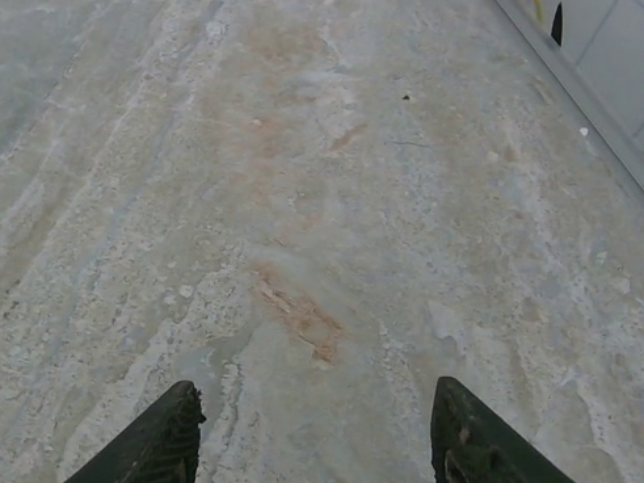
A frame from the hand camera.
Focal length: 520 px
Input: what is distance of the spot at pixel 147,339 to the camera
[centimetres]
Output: 20.7 cm
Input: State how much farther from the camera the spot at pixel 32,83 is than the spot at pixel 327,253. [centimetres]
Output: 5.0 cm
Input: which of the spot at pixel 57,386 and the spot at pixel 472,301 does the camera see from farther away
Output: The spot at pixel 472,301
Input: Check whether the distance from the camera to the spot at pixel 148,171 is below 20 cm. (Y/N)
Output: N
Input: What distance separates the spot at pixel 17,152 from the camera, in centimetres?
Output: 25.6 cm
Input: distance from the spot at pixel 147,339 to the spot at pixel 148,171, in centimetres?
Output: 9.0 cm
